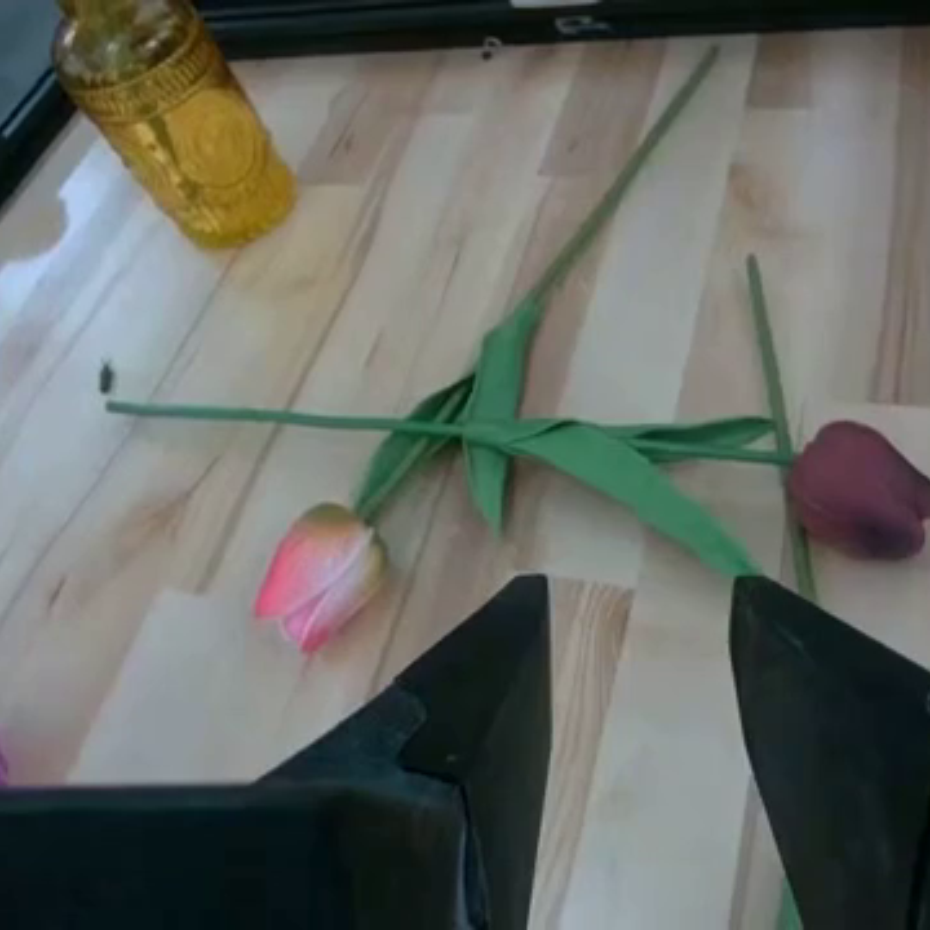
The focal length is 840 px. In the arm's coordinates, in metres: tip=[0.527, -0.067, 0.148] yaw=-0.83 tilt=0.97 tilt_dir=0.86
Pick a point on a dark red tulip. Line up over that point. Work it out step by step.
Dark red tulip: at (866, 492)
Spot straight below the gripper: (700, 846)
Offset right in the picture ≈ 0.058 m
Offset up in the picture ≈ 0.087 m
Picture right, in the arm's axes = (cos(yaw), sin(yaw)) = (cos(-0.83), sin(-0.83)) = (0.675, -0.738)
Picture up, in the arm's axes = (-sin(yaw), cos(yaw)) = (0.738, 0.675)
Move = offset right × picture right + offset up × picture up = 0.058 × (0.675, -0.738) + 0.087 × (0.738, 0.675) = (0.103, 0.016) m
New position = tip + move = (0.527, -0.067) + (0.103, 0.016) = (0.630, -0.051) m
Distance to move = √(0.103² + 0.016²) = 0.104 m
Lined up before the move (within 0.02 m)? 0.104 ≥ 0.02, so no
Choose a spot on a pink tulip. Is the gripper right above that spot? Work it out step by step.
Pink tulip: at (321, 574)
Spot straight below the gripper: (700, 846)
Offset right in the picture ≈ -0.110 m
Offset up in the picture ≈ 0.079 m
Picture right, in the arm's axes = (cos(yaw), sin(yaw)) = (cos(-0.83), sin(-0.83)) = (0.675, -0.738)
Picture up, in the arm's axes = (-sin(yaw), cos(yaw)) = (0.738, 0.675)
Move = offset right × picture right + offset up × picture up = -0.110 × (0.675, -0.738) + 0.079 × (0.738, 0.675) = (-0.016, 0.135) m
New position = tip + move = (0.527, -0.067) + (-0.016, 0.135) = (0.511, 0.068) m
Distance to move = √((-0.016)² + 0.135²) = 0.136 m
Lined up (within 0.02 m)? 0.136 ≥ 0.02, so no
